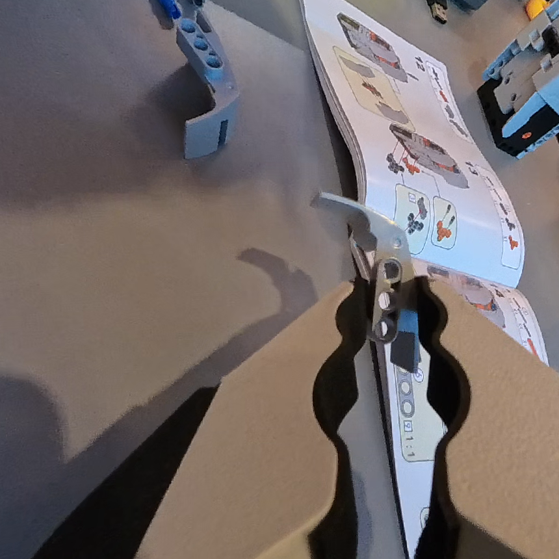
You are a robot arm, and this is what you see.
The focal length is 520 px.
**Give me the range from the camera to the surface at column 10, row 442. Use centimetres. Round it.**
14 centimeters

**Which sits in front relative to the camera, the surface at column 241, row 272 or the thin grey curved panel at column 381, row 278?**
The thin grey curved panel at column 381, row 278

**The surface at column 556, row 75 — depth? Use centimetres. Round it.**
32 centimeters

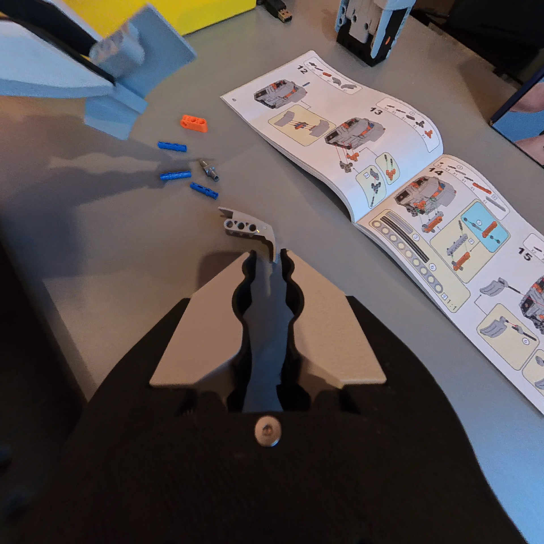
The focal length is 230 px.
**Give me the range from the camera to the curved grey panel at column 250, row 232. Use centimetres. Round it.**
15 centimeters

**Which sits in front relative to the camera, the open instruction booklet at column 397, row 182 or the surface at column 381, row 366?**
The surface at column 381, row 366

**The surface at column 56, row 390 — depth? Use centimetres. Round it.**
13 centimeters

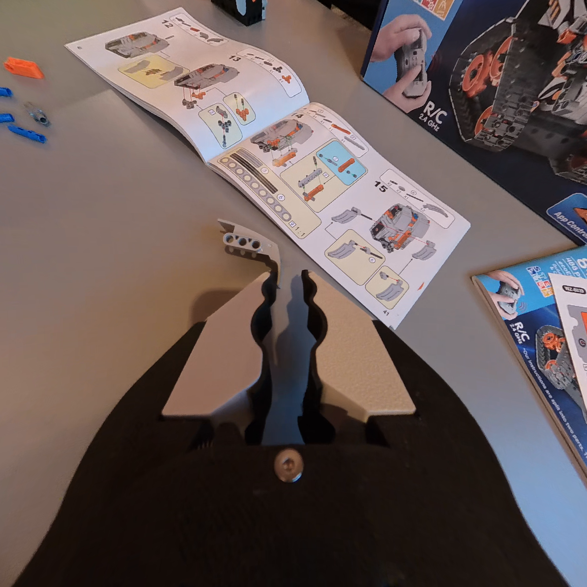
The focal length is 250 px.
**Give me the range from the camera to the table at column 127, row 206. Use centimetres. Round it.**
17 centimeters

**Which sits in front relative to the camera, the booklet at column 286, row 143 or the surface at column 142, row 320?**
The surface at column 142, row 320

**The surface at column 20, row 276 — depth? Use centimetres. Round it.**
14 centimeters

